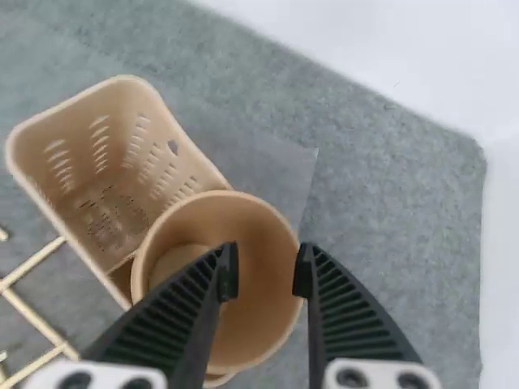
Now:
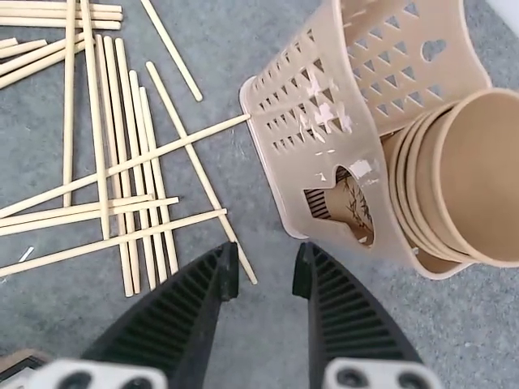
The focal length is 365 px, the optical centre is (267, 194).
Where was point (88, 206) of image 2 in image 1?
out of view
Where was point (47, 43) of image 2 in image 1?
out of view
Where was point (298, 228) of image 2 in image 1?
hidden
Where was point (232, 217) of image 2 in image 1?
[82, 343]
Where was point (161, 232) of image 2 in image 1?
out of view
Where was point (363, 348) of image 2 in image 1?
on the gripper
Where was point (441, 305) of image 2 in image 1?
hidden
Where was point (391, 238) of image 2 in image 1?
hidden
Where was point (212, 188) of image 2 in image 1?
[48, 323]
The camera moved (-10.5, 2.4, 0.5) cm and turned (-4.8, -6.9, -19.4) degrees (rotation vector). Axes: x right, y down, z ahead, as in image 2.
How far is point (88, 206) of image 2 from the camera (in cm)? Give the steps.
In image 1: out of view, so can't triangulate
Estimated depth ~ 26.2 cm
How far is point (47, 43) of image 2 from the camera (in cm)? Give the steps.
In image 1: out of view, so can't triangulate
Estimated depth ~ 26.1 cm
